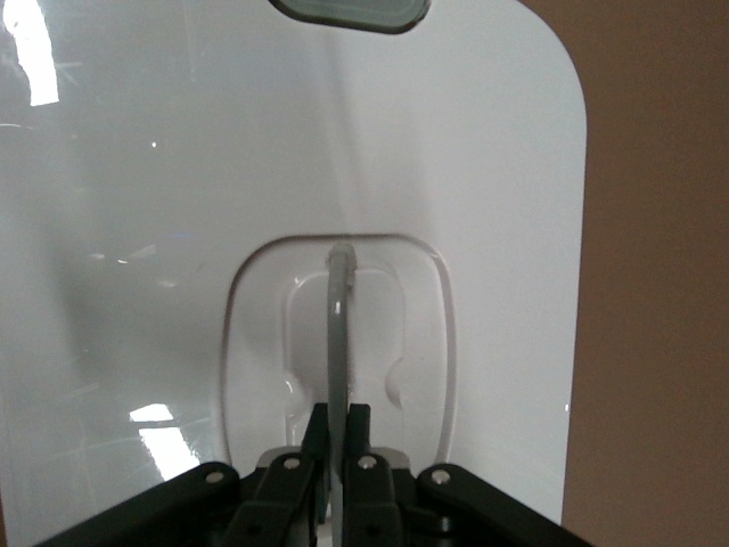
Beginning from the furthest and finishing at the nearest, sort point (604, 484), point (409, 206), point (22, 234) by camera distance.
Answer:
point (604, 484), point (409, 206), point (22, 234)

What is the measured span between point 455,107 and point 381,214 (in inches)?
1.92

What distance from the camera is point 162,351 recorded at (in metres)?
0.14

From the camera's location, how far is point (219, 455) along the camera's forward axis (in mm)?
153

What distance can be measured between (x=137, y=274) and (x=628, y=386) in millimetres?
341

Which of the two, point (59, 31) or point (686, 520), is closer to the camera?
point (59, 31)

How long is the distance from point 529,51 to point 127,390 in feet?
0.62

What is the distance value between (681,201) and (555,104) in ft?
0.66

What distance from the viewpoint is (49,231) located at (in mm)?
133

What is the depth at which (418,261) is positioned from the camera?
171 mm

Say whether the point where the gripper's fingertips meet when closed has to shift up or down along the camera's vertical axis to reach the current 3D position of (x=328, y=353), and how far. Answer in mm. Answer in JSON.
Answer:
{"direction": "up", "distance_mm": 42}

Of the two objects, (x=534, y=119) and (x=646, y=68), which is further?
(x=646, y=68)

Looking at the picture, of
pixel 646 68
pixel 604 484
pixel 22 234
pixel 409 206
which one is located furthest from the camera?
pixel 604 484

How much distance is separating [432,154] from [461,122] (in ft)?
0.06

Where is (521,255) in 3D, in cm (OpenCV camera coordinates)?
(6.2, -0.9, 17.9)

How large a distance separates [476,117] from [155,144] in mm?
115

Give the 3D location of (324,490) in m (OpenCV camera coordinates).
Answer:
(-0.013, 0.063, 0.131)

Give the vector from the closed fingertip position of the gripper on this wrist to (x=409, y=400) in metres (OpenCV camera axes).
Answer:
(0.027, -0.014, 0.011)

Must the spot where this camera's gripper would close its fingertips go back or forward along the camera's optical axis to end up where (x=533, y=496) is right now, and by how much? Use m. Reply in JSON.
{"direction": "forward", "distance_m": 0.034}

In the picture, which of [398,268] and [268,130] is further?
[398,268]

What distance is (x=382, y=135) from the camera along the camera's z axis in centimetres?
15.9

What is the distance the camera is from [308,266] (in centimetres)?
15.7

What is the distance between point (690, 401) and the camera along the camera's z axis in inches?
13.20

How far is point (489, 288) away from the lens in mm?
176

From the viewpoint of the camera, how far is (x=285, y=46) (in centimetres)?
14.7

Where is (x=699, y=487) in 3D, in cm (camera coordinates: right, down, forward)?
(26.0, 16.3, 34.3)

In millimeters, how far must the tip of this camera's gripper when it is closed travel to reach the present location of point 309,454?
42
